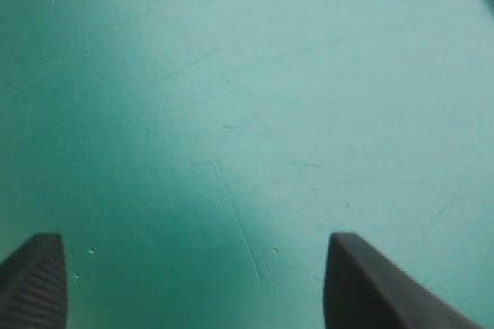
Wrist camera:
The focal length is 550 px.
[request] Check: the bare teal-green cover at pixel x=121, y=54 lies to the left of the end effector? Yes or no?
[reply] yes
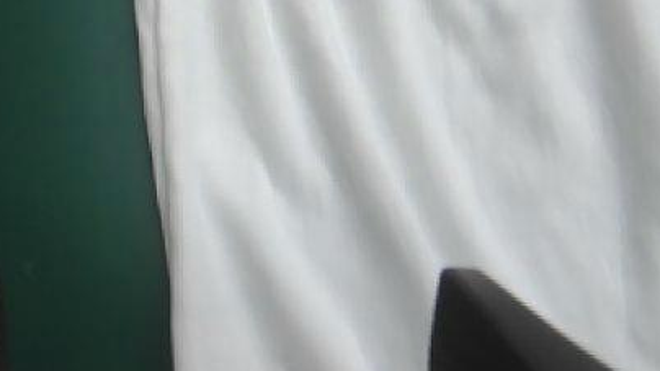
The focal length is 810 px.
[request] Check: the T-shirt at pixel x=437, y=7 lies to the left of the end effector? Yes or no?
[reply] no
